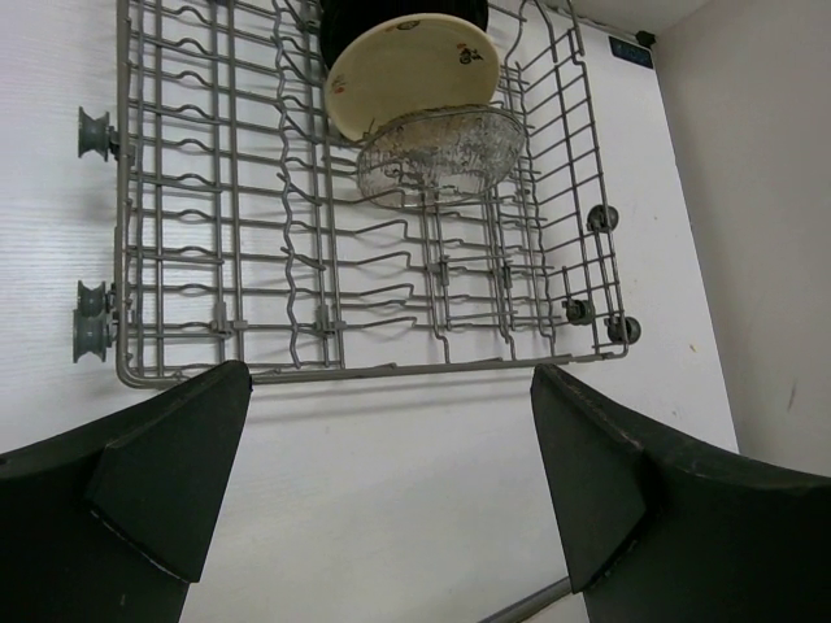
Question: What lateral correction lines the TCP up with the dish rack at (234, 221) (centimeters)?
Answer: 13.5 centimeters left

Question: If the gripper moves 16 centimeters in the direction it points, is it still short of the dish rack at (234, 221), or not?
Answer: yes

